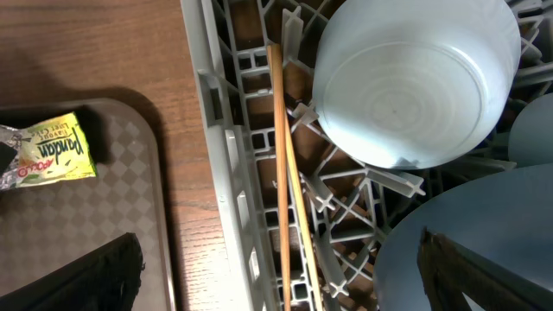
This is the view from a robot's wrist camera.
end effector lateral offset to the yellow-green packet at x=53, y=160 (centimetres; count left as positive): 19.6
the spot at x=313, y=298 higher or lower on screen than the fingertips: lower
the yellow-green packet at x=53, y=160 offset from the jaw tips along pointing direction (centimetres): 14.7
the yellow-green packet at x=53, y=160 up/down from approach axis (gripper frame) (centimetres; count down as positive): 3.5
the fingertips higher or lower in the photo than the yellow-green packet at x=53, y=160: lower
